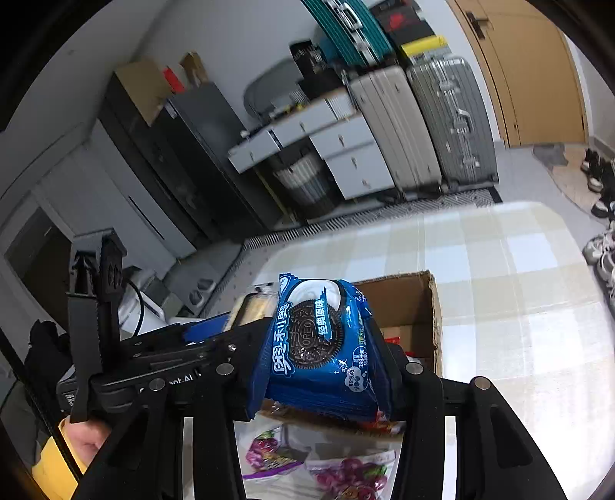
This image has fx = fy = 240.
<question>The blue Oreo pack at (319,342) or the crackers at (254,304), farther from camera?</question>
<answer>the crackers</answer>
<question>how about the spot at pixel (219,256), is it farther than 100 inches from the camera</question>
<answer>no</answer>
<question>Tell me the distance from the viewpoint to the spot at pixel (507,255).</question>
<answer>approximately 10.1 inches</answer>
